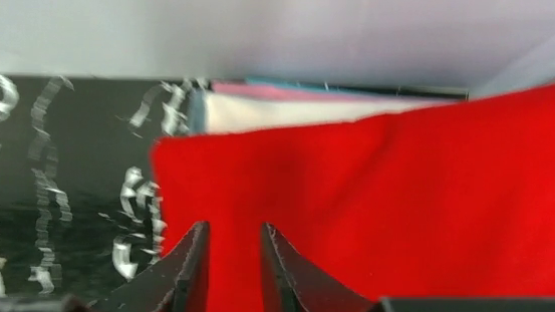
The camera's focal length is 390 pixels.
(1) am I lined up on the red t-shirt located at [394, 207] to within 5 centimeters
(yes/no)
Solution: no
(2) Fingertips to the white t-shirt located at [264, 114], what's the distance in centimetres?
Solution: Estimated at 8.0 centimeters.
